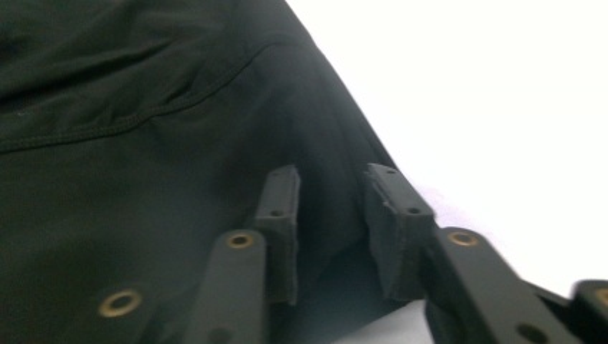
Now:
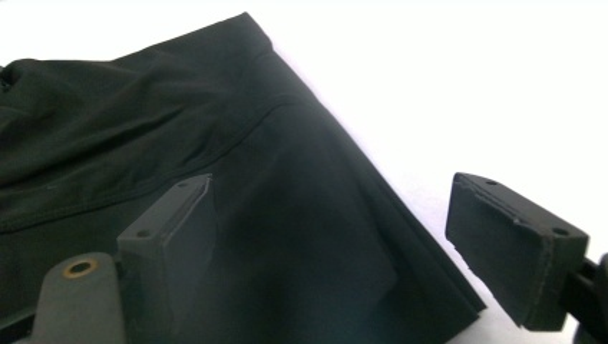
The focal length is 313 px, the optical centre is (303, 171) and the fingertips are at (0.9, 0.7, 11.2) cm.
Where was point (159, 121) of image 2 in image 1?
[144, 53]
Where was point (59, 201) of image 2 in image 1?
[31, 130]
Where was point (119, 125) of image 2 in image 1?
[99, 54]
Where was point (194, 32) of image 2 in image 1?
out of view
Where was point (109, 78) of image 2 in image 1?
[92, 1]
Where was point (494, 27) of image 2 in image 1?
out of view
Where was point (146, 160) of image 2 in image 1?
[128, 95]
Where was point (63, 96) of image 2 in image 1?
[41, 17]
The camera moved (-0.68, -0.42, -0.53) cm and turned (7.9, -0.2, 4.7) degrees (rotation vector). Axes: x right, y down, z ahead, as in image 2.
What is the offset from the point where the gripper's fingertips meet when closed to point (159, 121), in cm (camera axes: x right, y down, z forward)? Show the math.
In image 1: (144, 53)
Lens distortion: small
Without the rotation = (144, 53) rotated by (-7.9, 0.2, -4.7) degrees = (144, 113)
Disparity in x = 144 − 159 = -15 px
Pixels from centre = 144 − 303 = -159 px
Depth = (focal length × move right − pixels from centre × move ahead) ÷ disparity = (313 × (-0.68) − (-159) × (-0.53)) ÷ (-15) = (-212.84 − 84.27) ÷ (-15) = -297.11 ÷ (-15) = 19.8 cm
Right of the camera = (x − centre x) × depth ÷ focal length = (159 − 303) × 19.8 ÷ 313 = -9.1 cm
Down from the camera = (y − centre y) × depth ÷ focal length = (121 − 171) × 19.8 ÷ 313 = -3.2 cm
From the fingertips = (right, down, depth) − fingertips = (-9.1, -3.2, 19.8) − (0.9, 0.7, 11.2) = (-10.0, -3.9, 8.6) cm
Is that point where the fingertips would close? no
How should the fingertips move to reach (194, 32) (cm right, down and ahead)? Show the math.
In image 1: out of view, so can't triangulate
Estimated depth ≈ 23.7 cm
Right of the camera ≈ -8.3 cm
Down from the camera ≈ -10.7 cm
From the fingertips = (right, down, depth) − fingertips = (-8.3, -10.7, 23.7) − (0.9, 0.7, 11.2) = (-9.2, -11.4, 12.5) cm
Is that point where the fingertips would close? no
